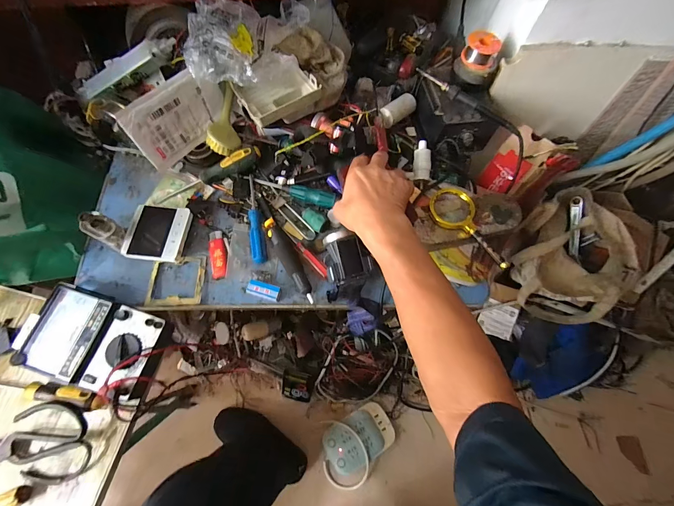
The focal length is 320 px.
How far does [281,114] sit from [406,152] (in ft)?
0.801

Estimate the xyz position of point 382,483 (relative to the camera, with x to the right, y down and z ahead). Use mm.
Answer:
(119, 599, 827)

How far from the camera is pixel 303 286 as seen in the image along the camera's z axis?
49.7 cm

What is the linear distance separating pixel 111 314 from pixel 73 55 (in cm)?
65.3

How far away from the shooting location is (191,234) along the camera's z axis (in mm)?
533

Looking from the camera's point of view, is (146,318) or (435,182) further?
(435,182)

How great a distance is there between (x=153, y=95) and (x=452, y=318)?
0.511 meters

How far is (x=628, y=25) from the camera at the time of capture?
19.96 inches

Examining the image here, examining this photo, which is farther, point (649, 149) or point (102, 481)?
point (649, 149)

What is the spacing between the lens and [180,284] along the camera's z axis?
0.517 m

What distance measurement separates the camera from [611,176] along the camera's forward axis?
2.394 feet

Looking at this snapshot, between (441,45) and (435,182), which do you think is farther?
(441,45)

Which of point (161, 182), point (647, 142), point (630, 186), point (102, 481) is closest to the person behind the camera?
point (102, 481)

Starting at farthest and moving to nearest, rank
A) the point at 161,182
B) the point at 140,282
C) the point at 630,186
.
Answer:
1. the point at 630,186
2. the point at 161,182
3. the point at 140,282

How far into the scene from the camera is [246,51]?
468 millimetres

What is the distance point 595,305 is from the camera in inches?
26.11

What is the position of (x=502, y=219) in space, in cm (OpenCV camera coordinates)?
(26.4, -5.3, 50.8)

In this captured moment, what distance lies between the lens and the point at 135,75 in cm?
52.8

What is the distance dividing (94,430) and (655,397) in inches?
57.20

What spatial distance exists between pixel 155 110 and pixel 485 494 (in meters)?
0.595

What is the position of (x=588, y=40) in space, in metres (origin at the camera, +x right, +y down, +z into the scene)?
(0.416, -0.352, 0.526)

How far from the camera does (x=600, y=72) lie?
0.572m

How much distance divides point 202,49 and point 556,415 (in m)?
1.177
